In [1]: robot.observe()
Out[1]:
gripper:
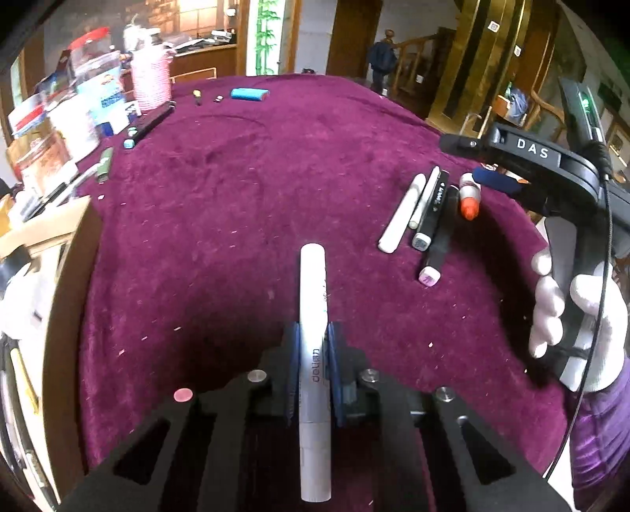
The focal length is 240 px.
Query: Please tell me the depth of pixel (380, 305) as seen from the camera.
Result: 0.147 m
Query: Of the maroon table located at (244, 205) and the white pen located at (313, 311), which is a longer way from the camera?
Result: the maroon table
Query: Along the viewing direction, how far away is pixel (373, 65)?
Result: 2.258 m
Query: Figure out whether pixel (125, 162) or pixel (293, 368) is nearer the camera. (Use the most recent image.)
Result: pixel (293, 368)
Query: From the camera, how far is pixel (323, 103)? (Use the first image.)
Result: 0.373 m
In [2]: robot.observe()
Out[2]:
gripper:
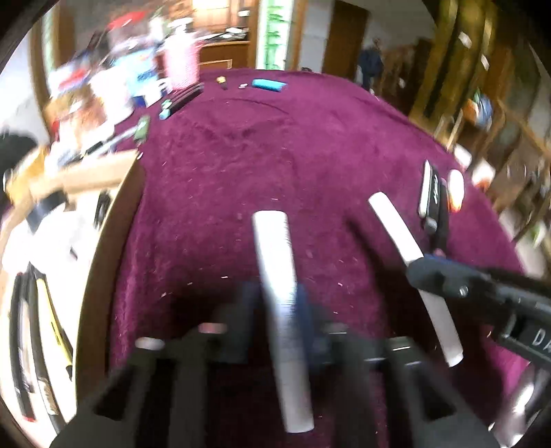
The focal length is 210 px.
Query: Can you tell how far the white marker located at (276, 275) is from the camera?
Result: 0.122 m
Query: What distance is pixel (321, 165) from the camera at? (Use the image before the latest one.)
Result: 0.234 m
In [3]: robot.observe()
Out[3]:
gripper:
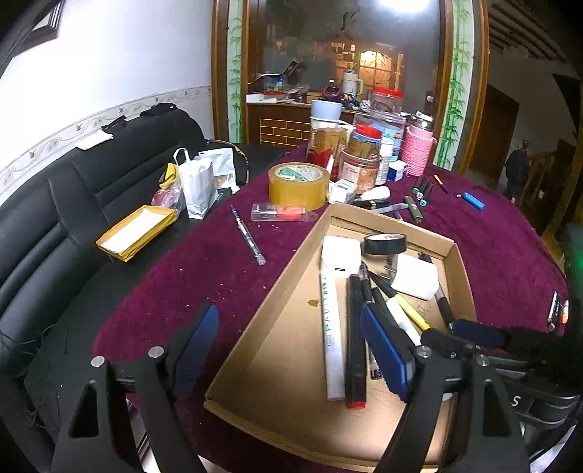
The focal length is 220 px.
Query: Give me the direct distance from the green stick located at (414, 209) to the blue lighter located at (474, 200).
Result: 0.290 m
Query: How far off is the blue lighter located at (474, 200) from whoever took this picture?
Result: 0.461 m
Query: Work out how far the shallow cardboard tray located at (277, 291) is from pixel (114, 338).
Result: 0.190 m
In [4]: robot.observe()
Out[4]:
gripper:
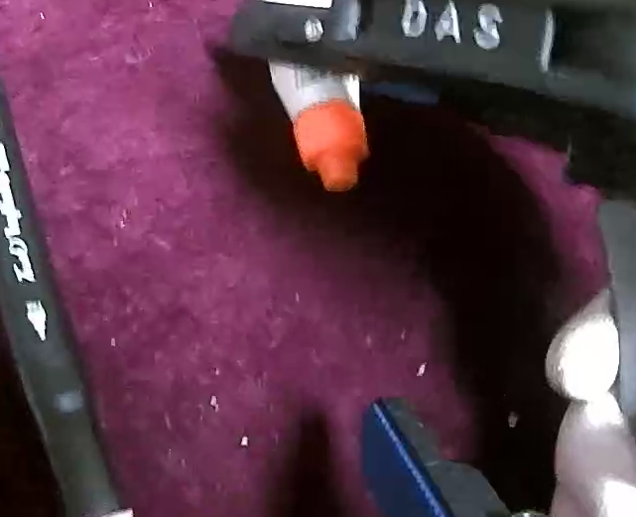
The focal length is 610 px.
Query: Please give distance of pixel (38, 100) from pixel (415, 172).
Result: 0.120 m
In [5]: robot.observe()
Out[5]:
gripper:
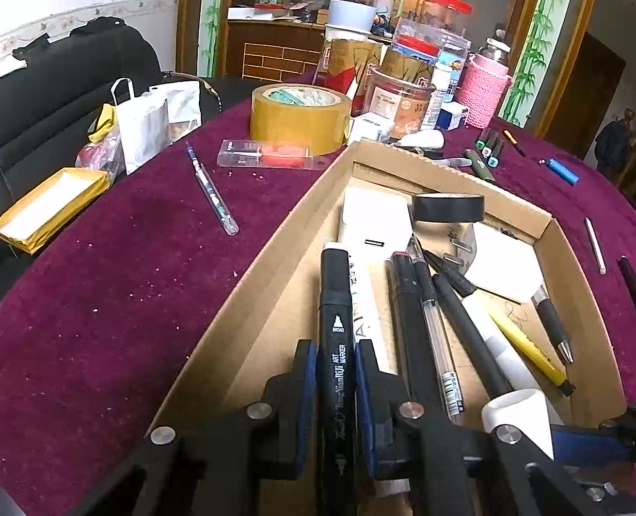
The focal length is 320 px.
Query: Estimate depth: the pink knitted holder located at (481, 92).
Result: 0.466 m
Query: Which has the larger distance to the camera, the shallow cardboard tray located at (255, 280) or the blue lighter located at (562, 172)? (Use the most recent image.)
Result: the blue lighter
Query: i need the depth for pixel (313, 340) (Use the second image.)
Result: 0.076 m
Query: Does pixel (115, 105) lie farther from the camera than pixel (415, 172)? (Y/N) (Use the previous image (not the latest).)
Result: N
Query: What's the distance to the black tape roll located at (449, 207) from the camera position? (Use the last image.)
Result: 0.210 m
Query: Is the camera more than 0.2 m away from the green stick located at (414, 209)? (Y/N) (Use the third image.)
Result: Y
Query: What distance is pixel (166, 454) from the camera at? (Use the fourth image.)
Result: 0.122 m
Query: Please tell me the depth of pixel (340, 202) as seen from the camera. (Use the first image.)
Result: 0.201 m
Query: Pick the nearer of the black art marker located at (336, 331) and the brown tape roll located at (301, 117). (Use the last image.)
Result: the black art marker
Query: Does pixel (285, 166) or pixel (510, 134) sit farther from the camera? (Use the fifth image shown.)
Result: pixel (510, 134)
